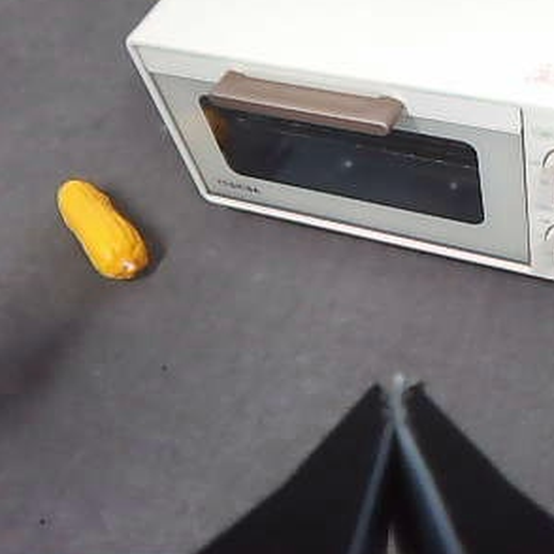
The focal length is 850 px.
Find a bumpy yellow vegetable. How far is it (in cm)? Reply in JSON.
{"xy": [108, 238], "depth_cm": 71.0}
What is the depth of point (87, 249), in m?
0.72
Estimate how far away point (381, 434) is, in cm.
10.9
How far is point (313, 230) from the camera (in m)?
0.73
